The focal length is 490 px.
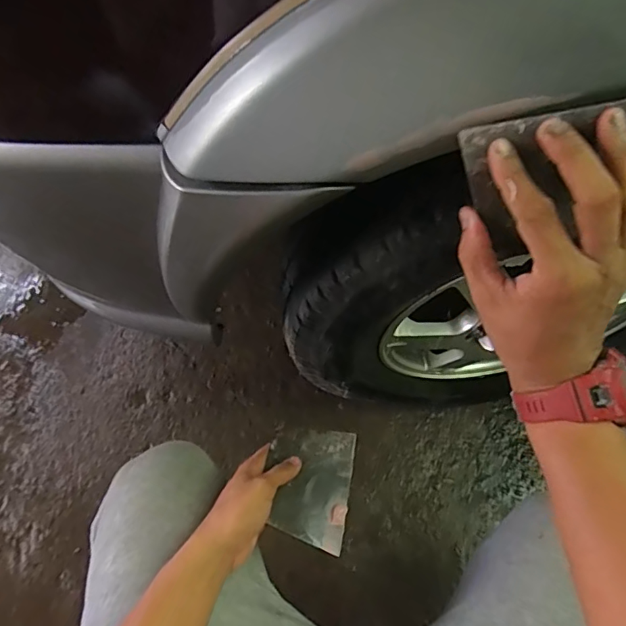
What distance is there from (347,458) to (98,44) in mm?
1065

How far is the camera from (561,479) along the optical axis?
1.078 ft

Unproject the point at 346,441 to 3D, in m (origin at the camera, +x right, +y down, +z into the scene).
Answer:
(0.041, 0.158, 0.600)

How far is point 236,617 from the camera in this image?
19.26 inches

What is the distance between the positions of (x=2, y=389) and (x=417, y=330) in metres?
0.84

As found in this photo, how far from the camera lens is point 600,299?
0.982 ft

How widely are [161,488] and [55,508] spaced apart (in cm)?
48.2

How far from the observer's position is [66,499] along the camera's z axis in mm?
878

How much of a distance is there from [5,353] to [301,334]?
0.75 meters

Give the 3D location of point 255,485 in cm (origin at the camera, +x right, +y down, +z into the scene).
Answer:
(-5.9, 17.6, 50.0)

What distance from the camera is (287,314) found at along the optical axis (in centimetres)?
62.1

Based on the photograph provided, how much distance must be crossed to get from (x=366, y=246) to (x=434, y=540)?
23.20 inches

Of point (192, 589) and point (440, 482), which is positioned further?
point (440, 482)

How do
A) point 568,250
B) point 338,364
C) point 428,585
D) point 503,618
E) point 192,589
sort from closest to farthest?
point 568,250
point 192,589
point 503,618
point 338,364
point 428,585

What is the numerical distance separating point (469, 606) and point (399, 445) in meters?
0.39

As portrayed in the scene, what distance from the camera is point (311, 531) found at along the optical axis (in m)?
0.51

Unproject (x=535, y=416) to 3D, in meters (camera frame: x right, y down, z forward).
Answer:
(0.156, 0.073, 0.342)

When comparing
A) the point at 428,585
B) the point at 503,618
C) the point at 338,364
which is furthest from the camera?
the point at 428,585

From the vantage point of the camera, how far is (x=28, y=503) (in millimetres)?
881

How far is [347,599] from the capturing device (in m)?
0.79

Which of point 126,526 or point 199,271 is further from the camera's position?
point 126,526

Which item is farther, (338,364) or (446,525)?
(446,525)

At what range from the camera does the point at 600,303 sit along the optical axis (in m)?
0.30
